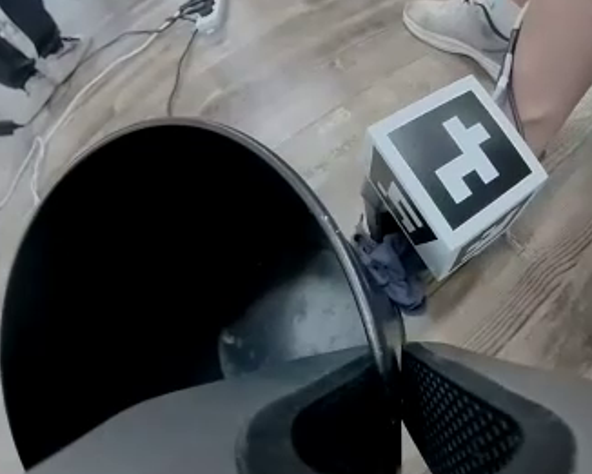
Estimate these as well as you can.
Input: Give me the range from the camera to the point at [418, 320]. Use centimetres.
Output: 28.4 cm
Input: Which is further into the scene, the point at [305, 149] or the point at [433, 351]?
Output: The point at [305, 149]
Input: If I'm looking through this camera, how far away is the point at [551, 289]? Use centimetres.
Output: 22.8 cm
